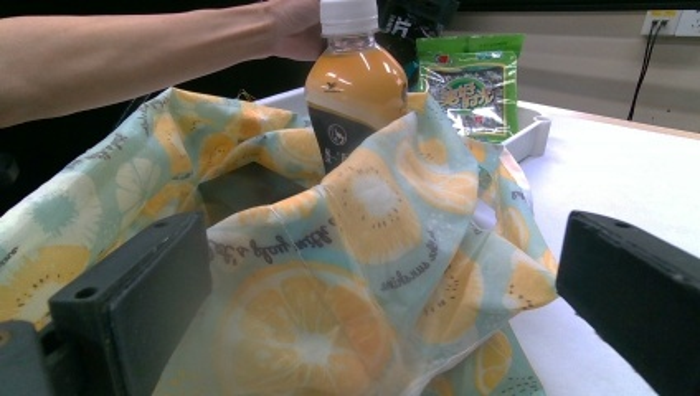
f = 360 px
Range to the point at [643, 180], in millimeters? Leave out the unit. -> 306
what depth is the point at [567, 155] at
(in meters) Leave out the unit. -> 0.357
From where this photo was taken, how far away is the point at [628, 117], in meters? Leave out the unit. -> 1.278
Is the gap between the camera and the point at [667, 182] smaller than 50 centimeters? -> Yes
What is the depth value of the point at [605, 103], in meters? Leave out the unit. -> 1.320
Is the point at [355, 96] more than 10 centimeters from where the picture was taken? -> Yes
